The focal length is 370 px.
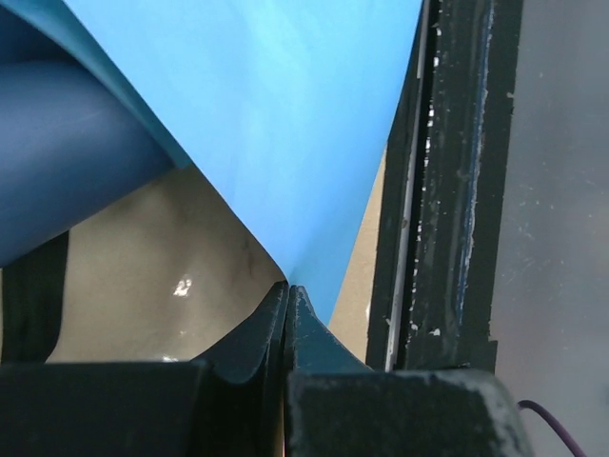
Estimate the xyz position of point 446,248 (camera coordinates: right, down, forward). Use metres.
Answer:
(0.114, 0.014, 0.311)

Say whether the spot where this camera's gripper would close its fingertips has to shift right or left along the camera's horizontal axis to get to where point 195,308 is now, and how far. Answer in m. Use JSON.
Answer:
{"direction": "left", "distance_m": 0.054}

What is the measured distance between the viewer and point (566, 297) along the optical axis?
1.427 ft

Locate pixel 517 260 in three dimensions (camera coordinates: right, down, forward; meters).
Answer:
(0.208, 0.029, 0.371)

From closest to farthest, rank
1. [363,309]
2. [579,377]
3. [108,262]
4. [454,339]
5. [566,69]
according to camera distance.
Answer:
[108,262], [363,309], [454,339], [566,69], [579,377]

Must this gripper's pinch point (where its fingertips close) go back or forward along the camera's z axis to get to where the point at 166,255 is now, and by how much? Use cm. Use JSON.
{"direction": "forward", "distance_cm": 4.2}

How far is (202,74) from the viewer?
0.13 meters

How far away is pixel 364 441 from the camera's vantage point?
0.03 metres

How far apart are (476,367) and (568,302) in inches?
7.38

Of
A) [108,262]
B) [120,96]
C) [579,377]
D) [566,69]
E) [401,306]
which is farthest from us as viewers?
[579,377]

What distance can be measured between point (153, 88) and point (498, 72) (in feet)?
1.07

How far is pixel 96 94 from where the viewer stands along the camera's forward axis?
0.384ft

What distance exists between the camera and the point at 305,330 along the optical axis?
0.313 ft

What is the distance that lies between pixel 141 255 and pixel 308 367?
139 millimetres

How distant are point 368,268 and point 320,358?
19.6 centimetres

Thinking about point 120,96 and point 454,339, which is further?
point 454,339

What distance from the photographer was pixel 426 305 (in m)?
0.30

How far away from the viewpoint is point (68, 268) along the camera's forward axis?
0.547ft

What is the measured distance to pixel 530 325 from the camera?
0.39 meters

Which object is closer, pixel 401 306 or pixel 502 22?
pixel 401 306

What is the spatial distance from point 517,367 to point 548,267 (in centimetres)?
11.6

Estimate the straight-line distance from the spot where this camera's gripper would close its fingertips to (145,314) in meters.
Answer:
0.09

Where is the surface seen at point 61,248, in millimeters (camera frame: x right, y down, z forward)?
(-111, 8, 164)

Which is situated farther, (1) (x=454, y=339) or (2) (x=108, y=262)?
(1) (x=454, y=339)

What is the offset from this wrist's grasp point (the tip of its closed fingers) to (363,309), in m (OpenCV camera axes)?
(0.047, 0.032, 0.121)

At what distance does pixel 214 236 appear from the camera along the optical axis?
0.20 m

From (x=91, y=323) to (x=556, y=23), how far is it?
0.50 metres
